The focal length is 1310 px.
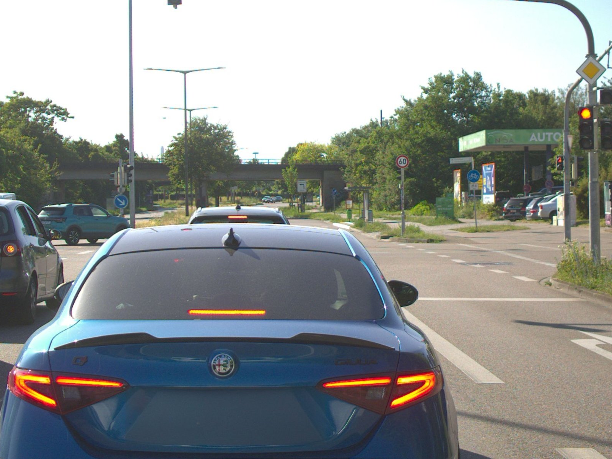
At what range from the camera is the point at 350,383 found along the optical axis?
4.61 metres

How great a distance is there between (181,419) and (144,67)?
190 feet

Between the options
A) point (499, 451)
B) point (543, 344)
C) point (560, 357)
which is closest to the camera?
point (499, 451)

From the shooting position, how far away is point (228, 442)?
4.58 metres

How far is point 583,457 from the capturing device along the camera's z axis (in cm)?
806

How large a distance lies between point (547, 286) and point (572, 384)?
13.4 metres

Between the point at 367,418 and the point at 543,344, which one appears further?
the point at 543,344

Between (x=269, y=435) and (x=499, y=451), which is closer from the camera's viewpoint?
(x=269, y=435)

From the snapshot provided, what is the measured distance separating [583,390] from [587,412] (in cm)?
120

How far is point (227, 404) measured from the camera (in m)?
4.59

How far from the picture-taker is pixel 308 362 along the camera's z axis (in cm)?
456

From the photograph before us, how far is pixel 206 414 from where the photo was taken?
4503 mm

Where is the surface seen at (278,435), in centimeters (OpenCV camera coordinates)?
(-10, 72, 458)

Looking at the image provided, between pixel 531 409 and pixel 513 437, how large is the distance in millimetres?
1340

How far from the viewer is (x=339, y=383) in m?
4.60

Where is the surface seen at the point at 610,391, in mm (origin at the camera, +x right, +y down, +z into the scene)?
(2561, 1351, 11068)

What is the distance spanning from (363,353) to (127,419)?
89 cm

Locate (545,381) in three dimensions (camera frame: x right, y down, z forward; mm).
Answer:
(2108, 1329, 11596)

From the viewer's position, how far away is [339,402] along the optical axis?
15.0 feet

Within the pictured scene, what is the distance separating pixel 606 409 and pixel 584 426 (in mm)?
943

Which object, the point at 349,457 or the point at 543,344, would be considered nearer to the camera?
the point at 349,457

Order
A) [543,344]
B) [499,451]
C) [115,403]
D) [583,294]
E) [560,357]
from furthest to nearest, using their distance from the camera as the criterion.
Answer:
[583,294] → [543,344] → [560,357] → [499,451] → [115,403]

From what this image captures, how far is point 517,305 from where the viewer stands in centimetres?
2014
